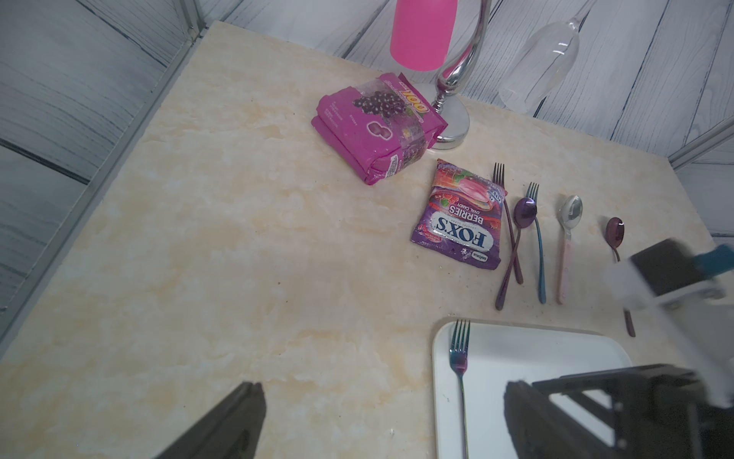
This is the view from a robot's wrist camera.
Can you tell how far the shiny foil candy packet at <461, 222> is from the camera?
37 cm
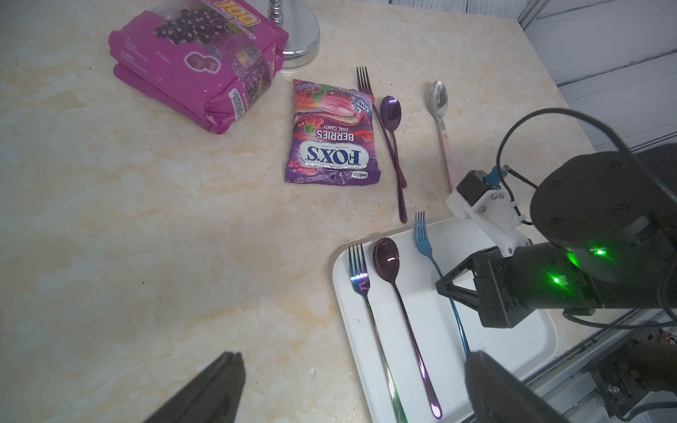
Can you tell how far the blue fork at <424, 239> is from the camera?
34 cm
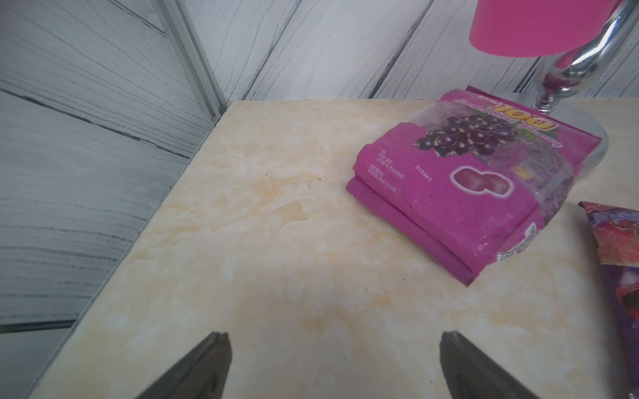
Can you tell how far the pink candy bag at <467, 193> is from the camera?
16 cm
